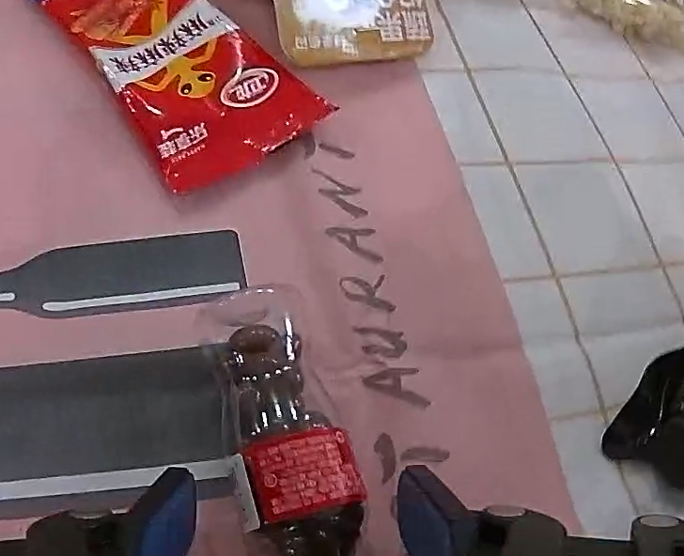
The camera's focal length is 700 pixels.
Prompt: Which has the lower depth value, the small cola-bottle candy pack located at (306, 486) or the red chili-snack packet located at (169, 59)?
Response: small cola-bottle candy pack

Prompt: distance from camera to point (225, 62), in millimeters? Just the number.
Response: 237

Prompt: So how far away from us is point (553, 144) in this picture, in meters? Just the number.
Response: 0.264

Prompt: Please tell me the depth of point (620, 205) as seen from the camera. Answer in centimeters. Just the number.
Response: 25.5

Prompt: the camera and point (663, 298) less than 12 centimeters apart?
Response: No.

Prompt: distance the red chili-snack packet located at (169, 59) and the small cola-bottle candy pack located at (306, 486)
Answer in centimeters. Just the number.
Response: 16.4

